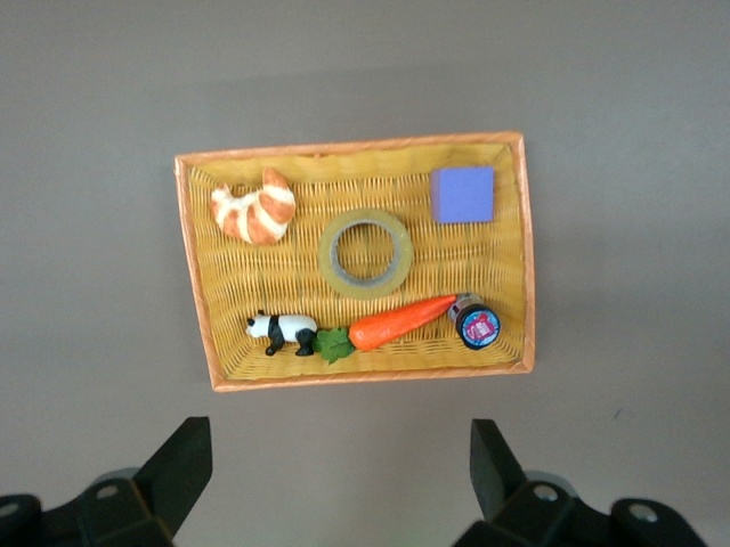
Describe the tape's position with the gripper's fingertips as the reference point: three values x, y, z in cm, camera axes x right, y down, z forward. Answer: [-0.4, -5.1, 36.9]
